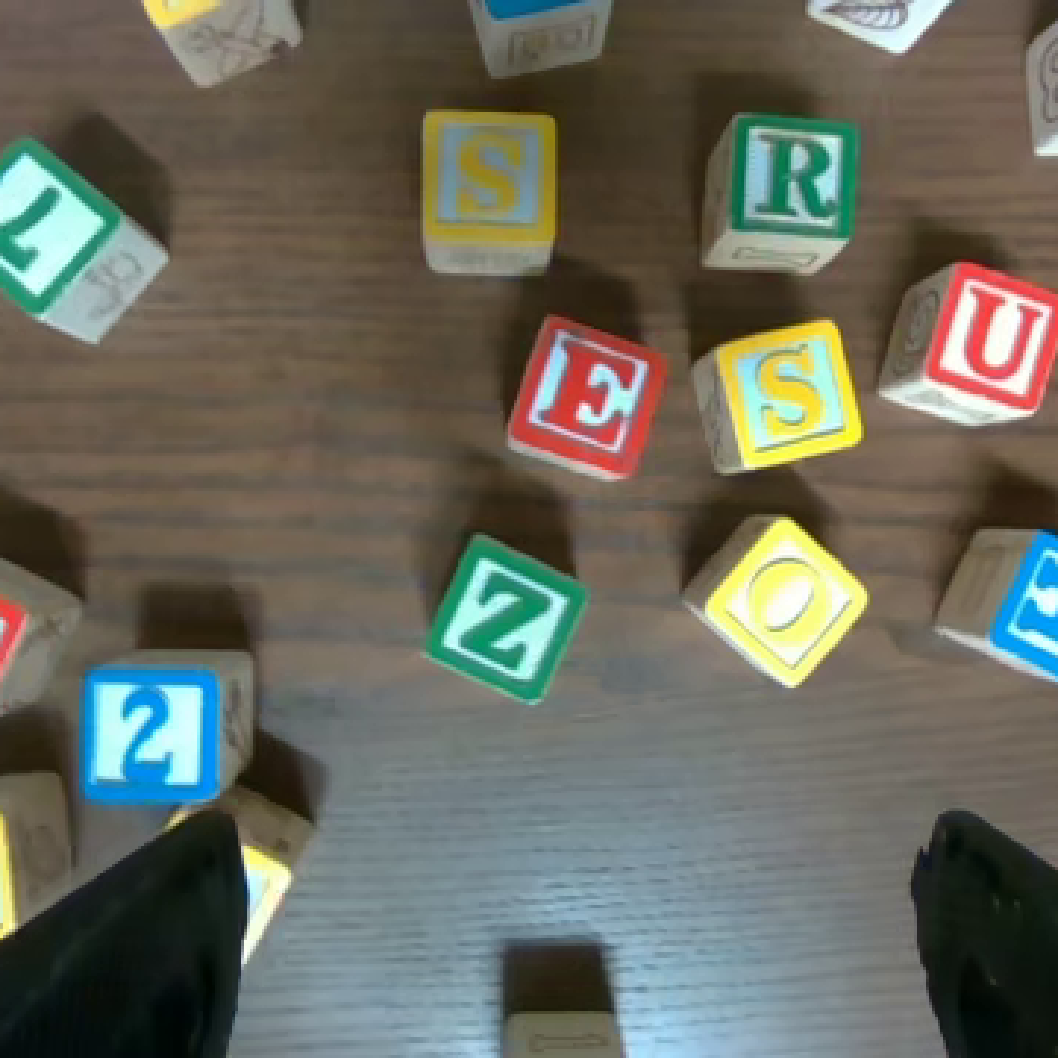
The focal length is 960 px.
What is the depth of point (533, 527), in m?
0.248
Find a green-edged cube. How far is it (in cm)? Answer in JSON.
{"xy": [512, 606], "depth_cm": 21.8}
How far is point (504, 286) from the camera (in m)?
0.246
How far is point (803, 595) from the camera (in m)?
0.223
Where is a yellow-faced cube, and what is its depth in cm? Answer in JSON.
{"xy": [780, 598], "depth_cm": 22.3}
